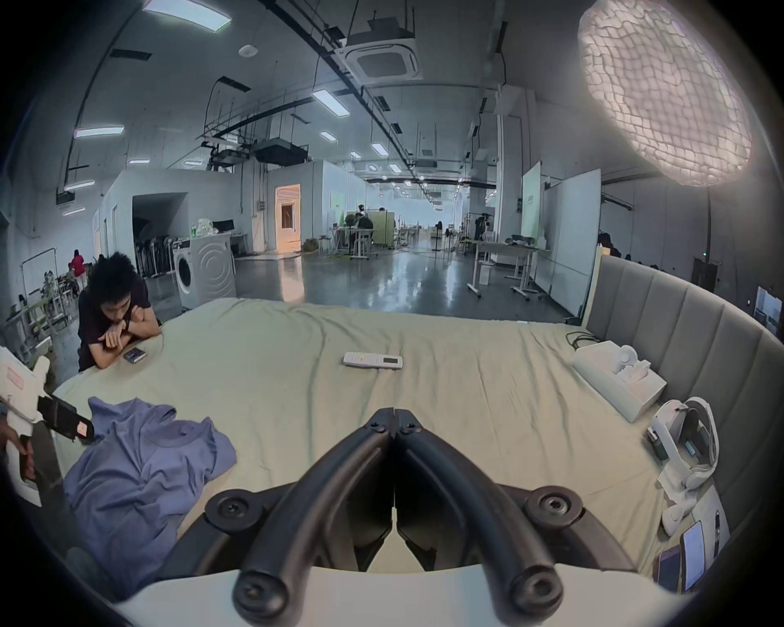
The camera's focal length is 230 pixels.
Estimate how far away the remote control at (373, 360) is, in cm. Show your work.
True size ≈ 15.8 cm
Endpoints: (343, 358), (402, 363)
Apparent size = sqrt((402 - 343)^2 + (363 - 358)^2) = 59 px
Distance = focal length * true size / apparent size = 230 * 15.8 / 59 = 61.6 cm
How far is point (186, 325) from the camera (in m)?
0.769
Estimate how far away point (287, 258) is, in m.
5.639
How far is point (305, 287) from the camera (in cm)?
329.1
